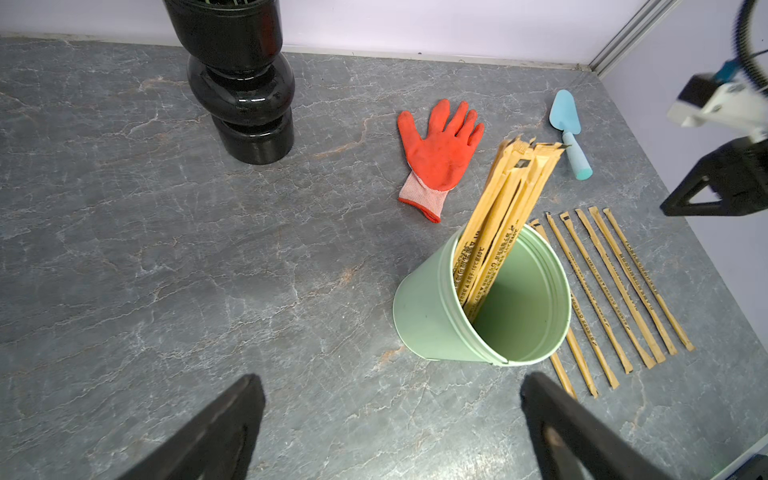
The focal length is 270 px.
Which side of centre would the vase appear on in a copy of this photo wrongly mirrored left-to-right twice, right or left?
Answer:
Left.
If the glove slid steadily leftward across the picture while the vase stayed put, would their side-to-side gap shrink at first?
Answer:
Yes.
